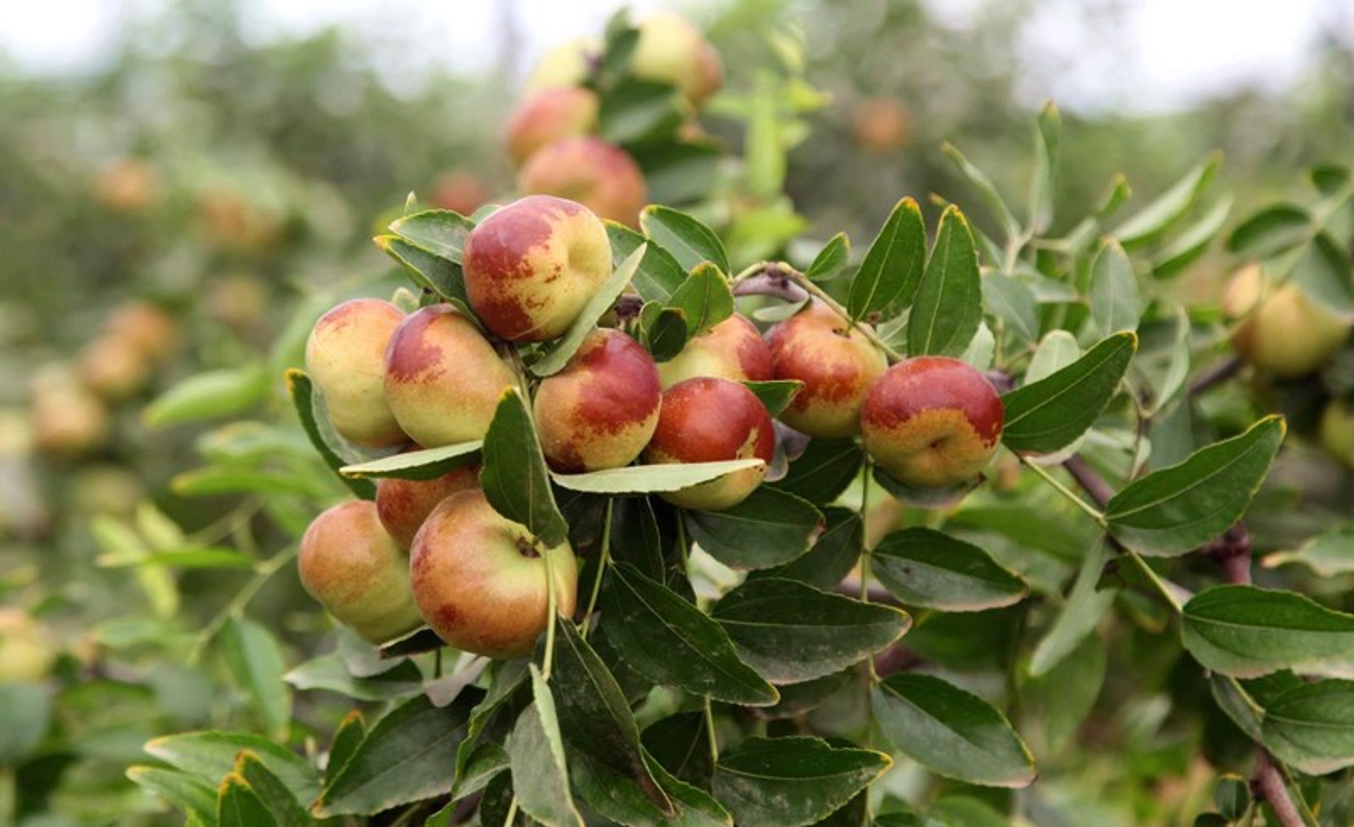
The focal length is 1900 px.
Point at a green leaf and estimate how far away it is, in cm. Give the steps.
Location: (650, 477)
Edge pixels: (557, 484), (764, 464)
Size in the image = √((764 - 557)² + (484 - 464)²) = 208 px
Physical size ≈ 4.4 cm
Depth = focal length × physical size / size in the image = 1900 × 4.4 / 208 = 40.2 cm
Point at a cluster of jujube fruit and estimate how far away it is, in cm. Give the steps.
Location: (584, 423)
Edge pixels: (315, 520), (985, 377)
Size in the image = √((985 - 315)² + (520 - 377)²) = 685 px
Physical size ≈ 15.4 cm
Depth = focal length × physical size / size in the image = 1900 × 15.4 / 685 = 42.7 cm
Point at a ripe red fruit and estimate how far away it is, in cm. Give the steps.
Location: (599, 405)
Edge pixels: (561, 471), (637, 342)
Size in the image = √((637 - 561)² + (471 - 342)²) = 150 px
Physical size ≈ 3.3 cm
Depth = focal length × physical size / size in the image = 1900 × 3.3 / 150 = 41.8 cm
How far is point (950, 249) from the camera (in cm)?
45.9
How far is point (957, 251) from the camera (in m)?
0.459
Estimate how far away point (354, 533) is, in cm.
46.2
